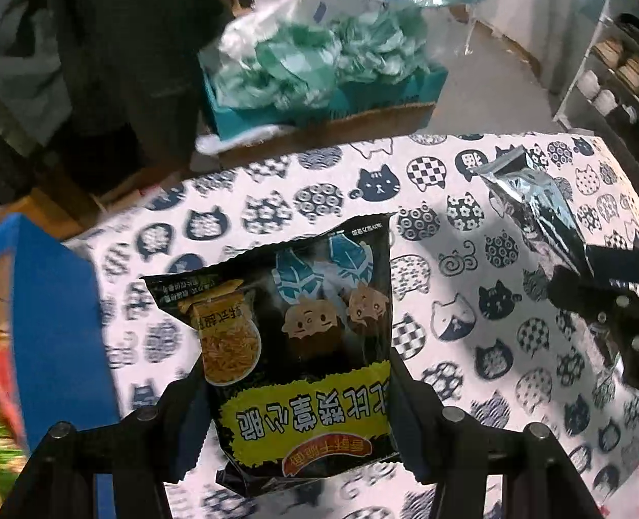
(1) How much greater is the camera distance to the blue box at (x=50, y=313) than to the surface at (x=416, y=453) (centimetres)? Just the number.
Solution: 8.7
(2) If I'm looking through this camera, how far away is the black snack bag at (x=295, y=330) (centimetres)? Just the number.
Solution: 9.8
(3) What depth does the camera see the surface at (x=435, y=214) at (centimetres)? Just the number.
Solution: 26.8
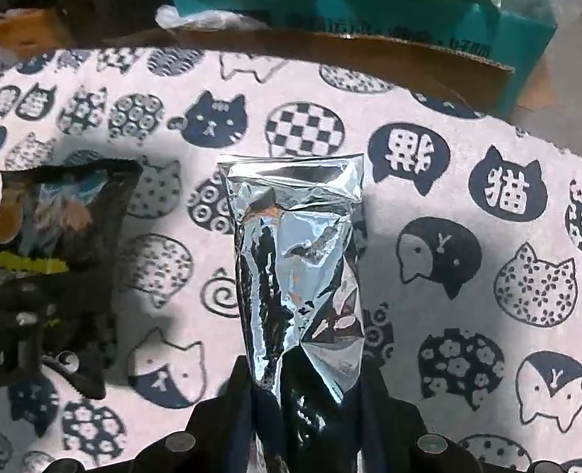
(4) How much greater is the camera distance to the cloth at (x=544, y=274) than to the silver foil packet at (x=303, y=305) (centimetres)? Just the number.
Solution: 4.8
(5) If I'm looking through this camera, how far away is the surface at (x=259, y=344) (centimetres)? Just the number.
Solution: 10.6
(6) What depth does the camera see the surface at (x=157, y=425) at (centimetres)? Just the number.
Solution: 16.3
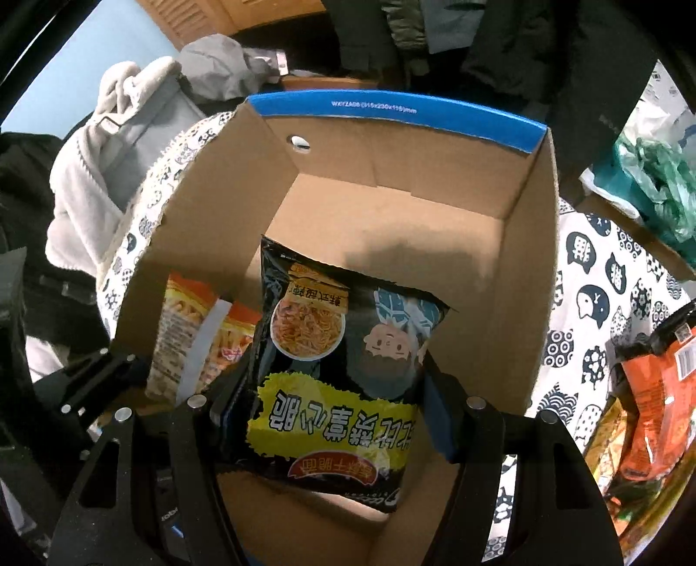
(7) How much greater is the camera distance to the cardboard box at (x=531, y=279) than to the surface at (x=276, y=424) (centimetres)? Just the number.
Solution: 2.8
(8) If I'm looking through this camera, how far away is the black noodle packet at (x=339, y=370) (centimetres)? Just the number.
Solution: 8.5
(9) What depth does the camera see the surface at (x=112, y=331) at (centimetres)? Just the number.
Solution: 29.9
